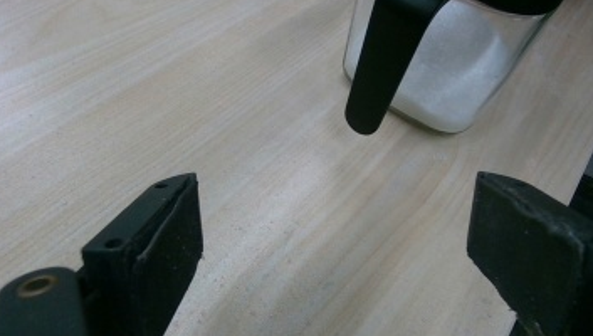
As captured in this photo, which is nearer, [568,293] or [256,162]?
[568,293]

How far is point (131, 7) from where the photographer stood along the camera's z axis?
20.8 cm

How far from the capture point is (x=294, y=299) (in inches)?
5.06

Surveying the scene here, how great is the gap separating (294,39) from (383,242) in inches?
4.87

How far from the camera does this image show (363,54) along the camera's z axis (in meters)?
0.126

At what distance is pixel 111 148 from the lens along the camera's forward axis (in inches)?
6.14

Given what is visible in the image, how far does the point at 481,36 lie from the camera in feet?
0.417

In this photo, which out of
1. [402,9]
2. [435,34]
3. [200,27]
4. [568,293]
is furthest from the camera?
[200,27]

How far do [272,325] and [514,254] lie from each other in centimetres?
7.9

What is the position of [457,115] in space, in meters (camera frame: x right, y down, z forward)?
(0.073, -0.024, 0.162)

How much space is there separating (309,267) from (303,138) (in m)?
0.060

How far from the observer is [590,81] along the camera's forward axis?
0.204 metres

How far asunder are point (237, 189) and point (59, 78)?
0.341ft

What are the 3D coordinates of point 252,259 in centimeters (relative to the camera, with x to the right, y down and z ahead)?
(-1.6, 3.4, 13.5)

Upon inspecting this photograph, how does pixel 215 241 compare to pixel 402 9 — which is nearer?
pixel 402 9

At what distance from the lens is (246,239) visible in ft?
0.458

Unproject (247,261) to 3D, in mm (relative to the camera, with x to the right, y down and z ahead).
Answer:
(-18, 34, 135)

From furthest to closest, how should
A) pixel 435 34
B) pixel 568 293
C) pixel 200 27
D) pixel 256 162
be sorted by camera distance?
pixel 200 27, pixel 256 162, pixel 435 34, pixel 568 293

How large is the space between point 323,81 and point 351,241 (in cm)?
8.8

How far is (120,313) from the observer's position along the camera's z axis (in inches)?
2.54

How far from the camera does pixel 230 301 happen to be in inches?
4.99

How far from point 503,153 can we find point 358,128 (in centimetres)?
7.8

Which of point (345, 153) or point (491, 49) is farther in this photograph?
point (345, 153)
